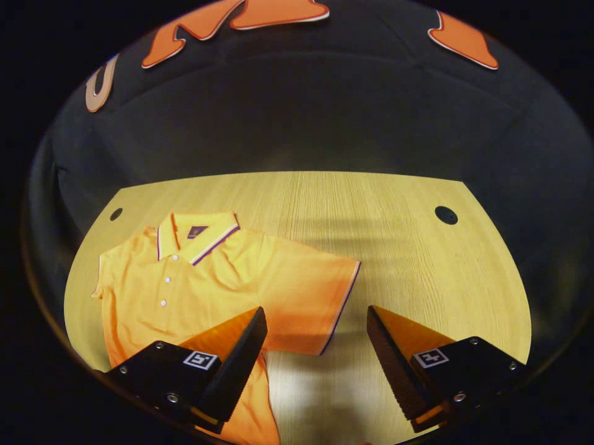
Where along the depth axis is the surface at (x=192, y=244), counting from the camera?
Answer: 0.288 m.
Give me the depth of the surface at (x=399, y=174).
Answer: 0.403 m.
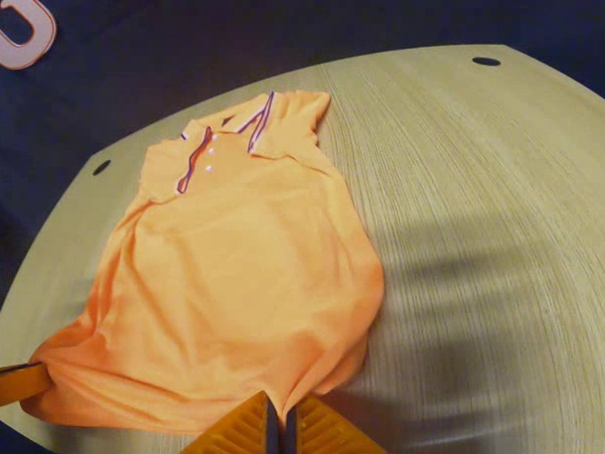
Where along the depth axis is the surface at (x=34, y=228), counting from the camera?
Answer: 0.650 m.
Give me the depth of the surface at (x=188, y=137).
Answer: 0.473 m.
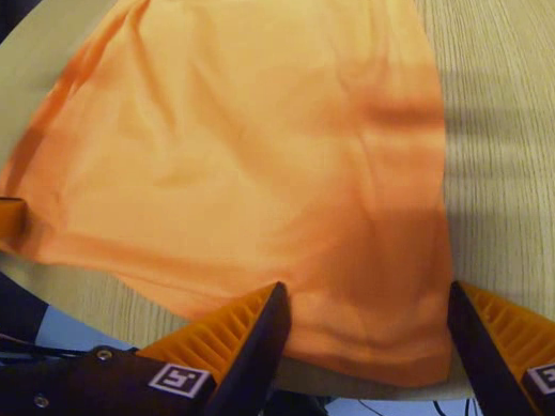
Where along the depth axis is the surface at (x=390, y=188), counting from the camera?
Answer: 0.147 m.
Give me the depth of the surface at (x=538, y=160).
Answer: 0.136 m.
